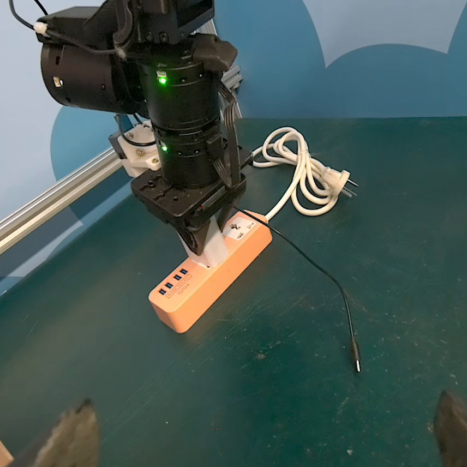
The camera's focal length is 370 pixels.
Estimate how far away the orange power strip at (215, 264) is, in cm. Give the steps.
True span ~ 13.9 cm
Edges: (161, 319), (258, 222)
Span in pixels = sqrt((258 - 161)**2 + (319 - 222)**2) = 137 px
Distance = focal length * true span / span in pixels = 370 * 13.9 / 137 = 37.5 cm
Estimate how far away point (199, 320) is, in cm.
37.1
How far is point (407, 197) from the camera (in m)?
0.435
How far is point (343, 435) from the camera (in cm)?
25.8
